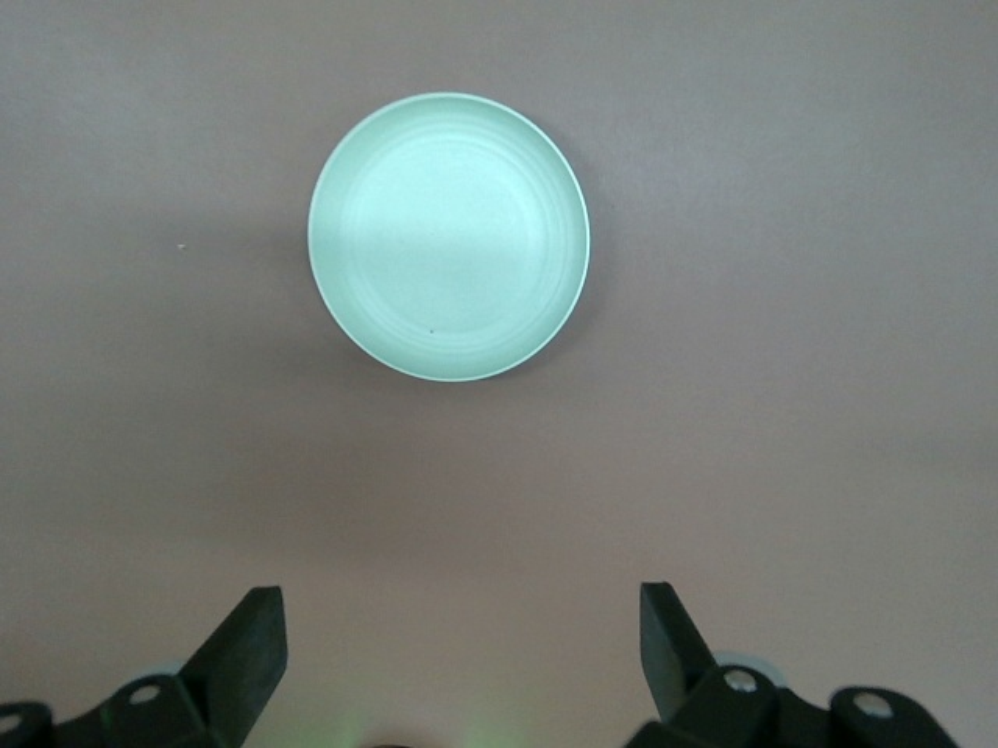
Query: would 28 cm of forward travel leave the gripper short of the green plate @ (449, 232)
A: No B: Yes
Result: B
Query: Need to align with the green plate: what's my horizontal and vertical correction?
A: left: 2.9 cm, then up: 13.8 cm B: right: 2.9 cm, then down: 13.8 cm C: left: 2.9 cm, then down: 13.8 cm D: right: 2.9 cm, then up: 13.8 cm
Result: A
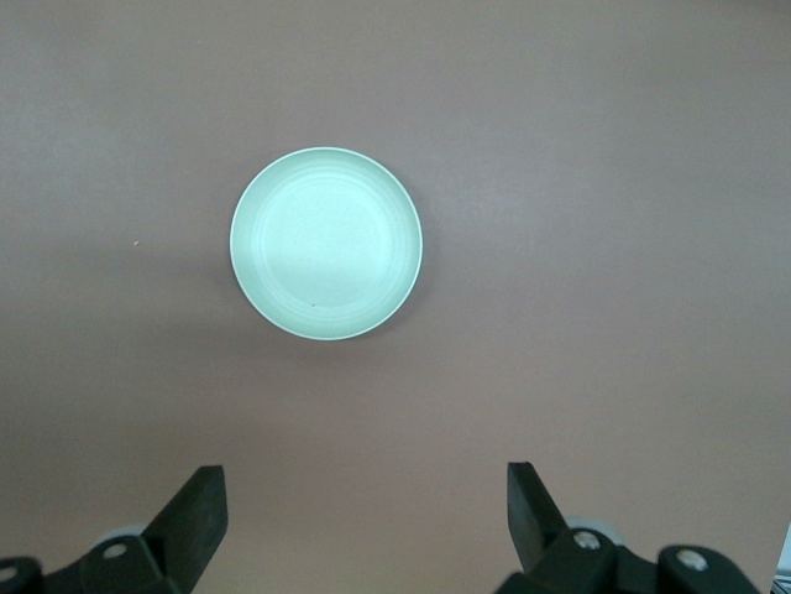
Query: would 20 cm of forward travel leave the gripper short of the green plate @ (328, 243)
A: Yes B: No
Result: A
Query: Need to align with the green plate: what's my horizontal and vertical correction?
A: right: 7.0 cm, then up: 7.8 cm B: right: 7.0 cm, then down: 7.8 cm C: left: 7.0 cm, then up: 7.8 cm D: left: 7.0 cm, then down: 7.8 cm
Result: C
